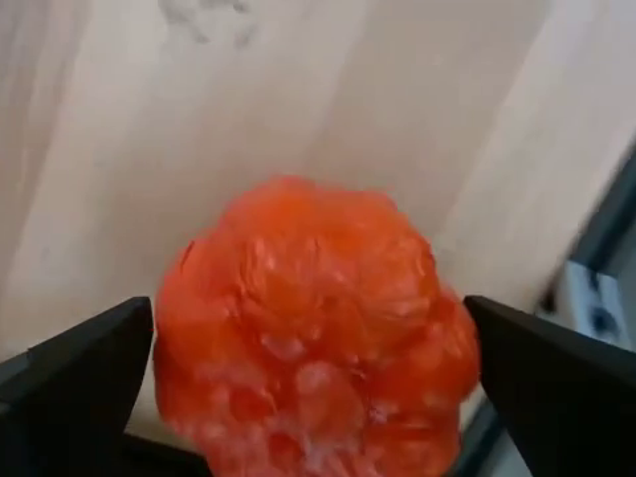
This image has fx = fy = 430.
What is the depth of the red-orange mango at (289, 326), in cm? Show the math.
Physical size ≈ 6.8 cm
Opposite edges: (155, 326), (475, 326)
Apparent size = 475 − 155 = 320 px
Depth = focal length × physical size / apparent size = 430 × 6.8 / 320 = 9.1 cm
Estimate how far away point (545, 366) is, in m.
0.076
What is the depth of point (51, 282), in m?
0.129
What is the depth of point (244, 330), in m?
0.087
